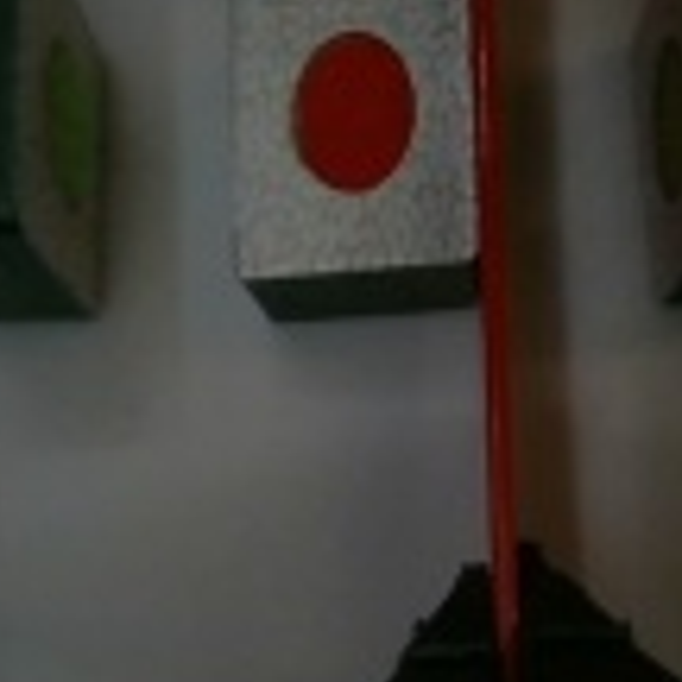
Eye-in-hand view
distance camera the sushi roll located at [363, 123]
Its depth is about 14.3 cm.
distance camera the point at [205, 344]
Its depth is about 15.6 cm.
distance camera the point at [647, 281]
Its depth is about 15.7 cm.
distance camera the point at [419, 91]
Its depth is about 14.3 cm.
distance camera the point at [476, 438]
Its depth is about 15.1 cm.
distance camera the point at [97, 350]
Its depth is about 15.9 cm.
